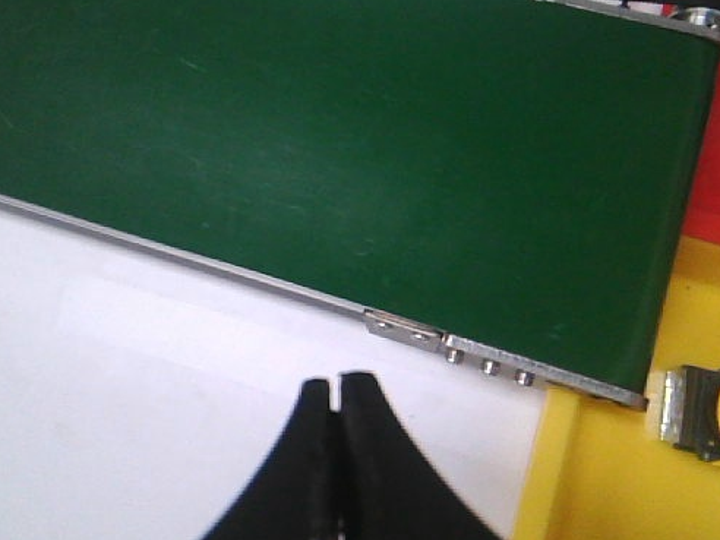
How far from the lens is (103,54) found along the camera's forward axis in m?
0.314

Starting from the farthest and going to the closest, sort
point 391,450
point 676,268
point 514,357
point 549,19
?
point 676,268, point 549,19, point 514,357, point 391,450

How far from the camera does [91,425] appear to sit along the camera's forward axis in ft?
1.172

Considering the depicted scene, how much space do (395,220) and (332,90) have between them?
64 millimetres

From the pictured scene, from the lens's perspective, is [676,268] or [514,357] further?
[676,268]

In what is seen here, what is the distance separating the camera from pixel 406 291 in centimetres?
28.7

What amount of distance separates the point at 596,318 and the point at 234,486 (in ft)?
0.612

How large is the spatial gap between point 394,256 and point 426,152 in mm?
46

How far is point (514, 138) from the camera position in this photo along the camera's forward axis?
295 millimetres

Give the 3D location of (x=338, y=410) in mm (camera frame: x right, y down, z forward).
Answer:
(-3, 20, 103)

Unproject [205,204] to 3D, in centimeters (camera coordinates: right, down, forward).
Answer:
(-6.5, -2.8, 29.9)

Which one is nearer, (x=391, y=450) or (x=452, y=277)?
(x=391, y=450)

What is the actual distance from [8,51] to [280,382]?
198 mm

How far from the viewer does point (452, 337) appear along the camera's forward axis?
0.928ft

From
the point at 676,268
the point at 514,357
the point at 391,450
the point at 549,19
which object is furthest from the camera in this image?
the point at 676,268

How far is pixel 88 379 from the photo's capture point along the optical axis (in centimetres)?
36.1

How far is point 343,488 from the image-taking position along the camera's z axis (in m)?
0.094

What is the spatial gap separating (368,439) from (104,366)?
0.301 meters

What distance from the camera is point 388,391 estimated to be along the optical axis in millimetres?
352

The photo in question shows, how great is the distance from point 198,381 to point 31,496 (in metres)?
0.096

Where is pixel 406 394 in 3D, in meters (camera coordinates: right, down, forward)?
(0.022, 0.060, 0.351)

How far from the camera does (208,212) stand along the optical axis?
29.8 cm

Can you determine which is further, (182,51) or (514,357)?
(182,51)
